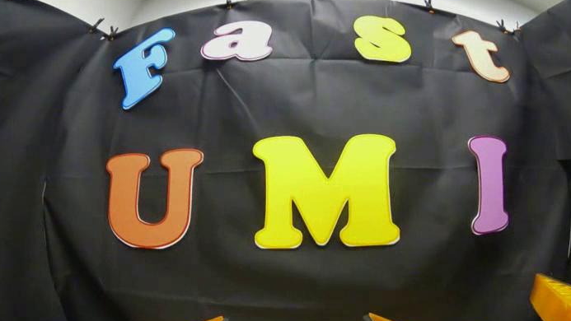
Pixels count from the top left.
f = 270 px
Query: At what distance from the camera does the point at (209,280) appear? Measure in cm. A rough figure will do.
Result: 48
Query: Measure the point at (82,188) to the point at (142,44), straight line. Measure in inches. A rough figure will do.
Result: 20
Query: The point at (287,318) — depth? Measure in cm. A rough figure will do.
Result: 46
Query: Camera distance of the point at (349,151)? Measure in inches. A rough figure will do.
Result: 21
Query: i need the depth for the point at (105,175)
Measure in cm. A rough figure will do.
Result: 53
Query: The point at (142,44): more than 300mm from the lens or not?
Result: yes
